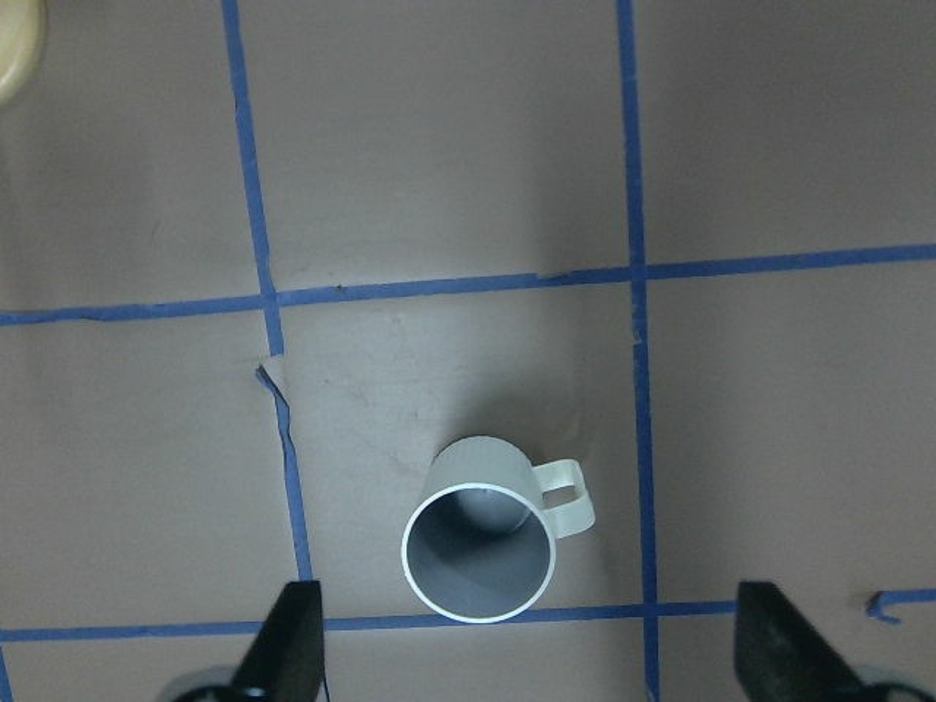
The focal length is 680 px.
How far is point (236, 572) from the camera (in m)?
0.481
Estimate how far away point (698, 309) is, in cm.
43.6
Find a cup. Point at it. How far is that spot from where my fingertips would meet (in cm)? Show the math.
Where the fingertips would meet: at (524, 596), depth ~ 16.0 cm
Cup: at (483, 533), depth ~ 46.4 cm
Forward = object depth - fingertip depth = 46.4 - 16.0 = 30.4 cm
Right of the fingertips ~ -0.5 cm
Down from the fingertips ~ 6.5 cm
Straight-line distance = sqrt(forward**2 + right**2 + down**2) = sqrt(30.4**2 + (-0.5)**2 + 6.5**2) = 31.1 cm
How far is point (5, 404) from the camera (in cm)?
46.5
